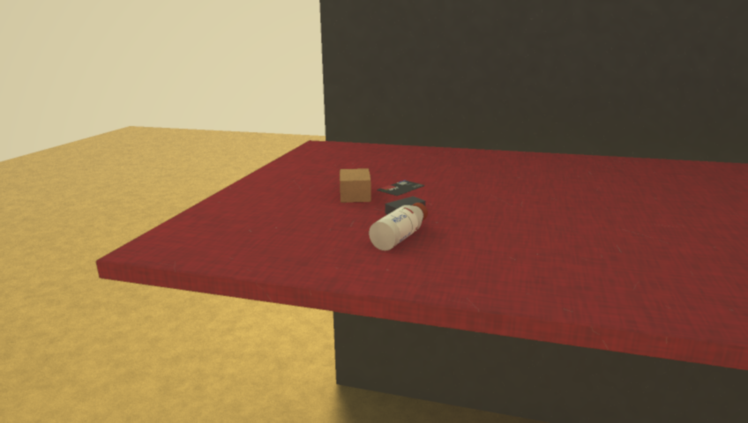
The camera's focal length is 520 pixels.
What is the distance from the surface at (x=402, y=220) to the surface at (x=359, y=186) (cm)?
~20.0 centimeters

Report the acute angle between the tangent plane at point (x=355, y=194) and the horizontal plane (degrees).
~90°

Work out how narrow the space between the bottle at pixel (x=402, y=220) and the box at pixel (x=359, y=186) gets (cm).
~12.2 centimeters

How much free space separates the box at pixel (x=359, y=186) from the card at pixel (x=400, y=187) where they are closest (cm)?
~1.4 centimeters

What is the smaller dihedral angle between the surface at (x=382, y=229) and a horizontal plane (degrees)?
~90°

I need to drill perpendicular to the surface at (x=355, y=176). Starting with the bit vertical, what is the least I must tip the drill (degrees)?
~1°

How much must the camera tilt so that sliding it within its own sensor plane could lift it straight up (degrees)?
~20°

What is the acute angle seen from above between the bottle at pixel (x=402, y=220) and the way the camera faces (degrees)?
~32°

